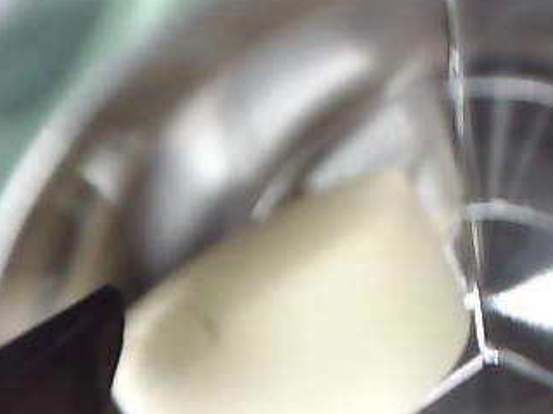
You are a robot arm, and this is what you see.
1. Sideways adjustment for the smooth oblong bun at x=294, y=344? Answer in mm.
About 12 millimeters left, I think.
